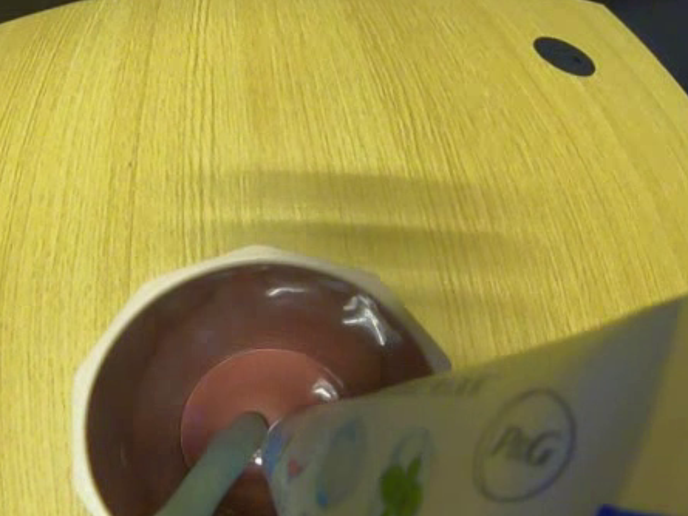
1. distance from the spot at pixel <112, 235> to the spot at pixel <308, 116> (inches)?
6.1
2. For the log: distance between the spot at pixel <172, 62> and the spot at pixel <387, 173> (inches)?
7.3
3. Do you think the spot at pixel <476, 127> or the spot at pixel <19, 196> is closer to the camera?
spot at pixel <19, 196>
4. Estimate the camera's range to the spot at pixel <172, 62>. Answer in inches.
13.0
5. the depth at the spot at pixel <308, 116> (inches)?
12.8
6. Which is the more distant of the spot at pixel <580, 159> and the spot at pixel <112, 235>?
spot at pixel <580, 159>
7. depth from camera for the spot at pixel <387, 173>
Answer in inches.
12.4
